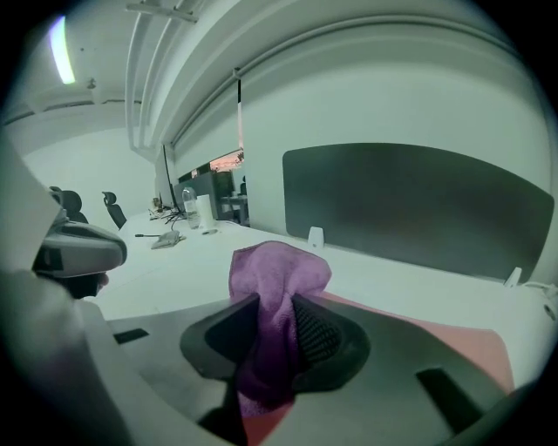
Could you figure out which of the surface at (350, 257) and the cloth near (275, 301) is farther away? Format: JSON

{"answer": "surface at (350, 257)"}

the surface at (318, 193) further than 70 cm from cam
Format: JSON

{"answer": false}

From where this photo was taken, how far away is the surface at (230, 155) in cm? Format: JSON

{"answer_cm": 85.3}

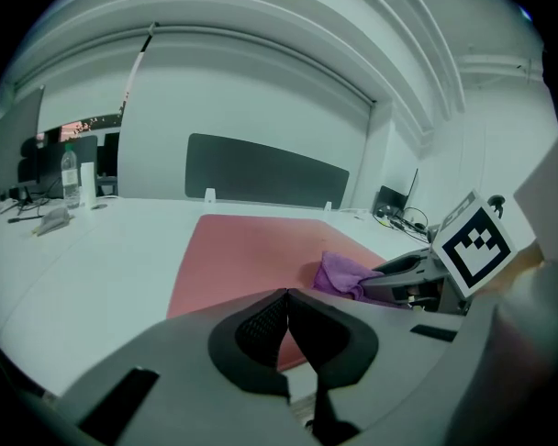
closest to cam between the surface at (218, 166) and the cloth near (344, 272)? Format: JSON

{"answer": "cloth near (344, 272)"}

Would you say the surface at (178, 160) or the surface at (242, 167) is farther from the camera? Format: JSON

{"answer": "surface at (178, 160)"}

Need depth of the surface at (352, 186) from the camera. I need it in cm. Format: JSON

{"answer_cm": 112.4}

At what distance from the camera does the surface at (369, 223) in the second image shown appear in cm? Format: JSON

{"answer_cm": 66.5}

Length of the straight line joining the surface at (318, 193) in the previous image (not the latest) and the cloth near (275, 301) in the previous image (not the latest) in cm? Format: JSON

{"answer_cm": 26.1}

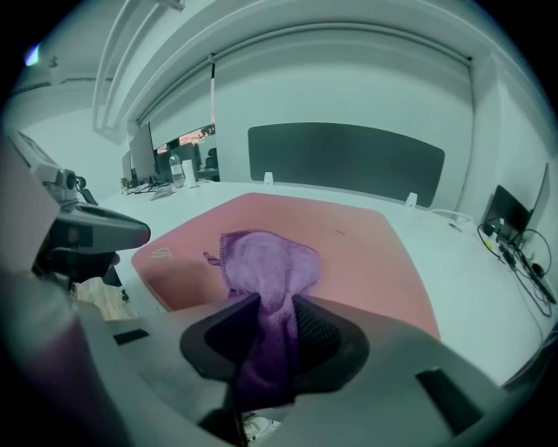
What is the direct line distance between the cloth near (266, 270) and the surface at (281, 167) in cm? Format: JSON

{"answer_cm": 49.4}

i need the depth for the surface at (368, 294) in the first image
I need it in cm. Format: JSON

{"answer_cm": 18.0}

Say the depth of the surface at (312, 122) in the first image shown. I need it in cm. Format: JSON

{"answer_cm": 47.8}

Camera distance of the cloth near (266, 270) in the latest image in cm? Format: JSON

{"answer_cm": 11.5}

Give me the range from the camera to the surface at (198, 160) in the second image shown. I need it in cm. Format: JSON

{"answer_cm": 43.7}

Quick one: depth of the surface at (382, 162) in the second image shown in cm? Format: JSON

{"answer_cm": 90.0}

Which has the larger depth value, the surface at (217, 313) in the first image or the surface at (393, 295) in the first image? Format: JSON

{"answer": "surface at (393, 295) in the first image"}

